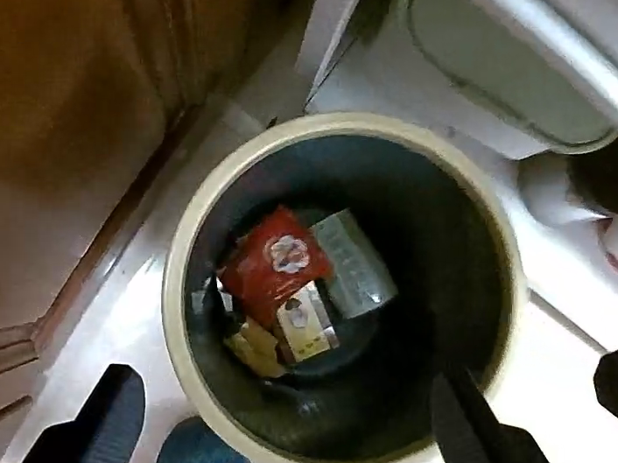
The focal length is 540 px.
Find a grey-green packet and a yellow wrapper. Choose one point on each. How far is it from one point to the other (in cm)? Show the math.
Grey-green packet: pixel (349, 261), depth ≈ 54.0 cm
Yellow wrapper: pixel (255, 350), depth ≈ 53.5 cm
Gap across the image ≈ 13.2 cm
Depth gap = 54.0 - 53.5 = 0.5 cm
Straight-line distance = sqrt(gap across the image^2 + depth gap^2) = sqrt(13.2^2 + 0.5^2) = 13.2 cm
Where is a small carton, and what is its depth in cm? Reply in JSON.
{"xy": [307, 328], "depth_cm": 53.7}
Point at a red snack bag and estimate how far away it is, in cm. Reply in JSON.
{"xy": [277, 263], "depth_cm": 53.2}
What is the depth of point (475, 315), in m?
0.423
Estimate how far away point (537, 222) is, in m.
0.497
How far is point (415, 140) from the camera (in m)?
0.351
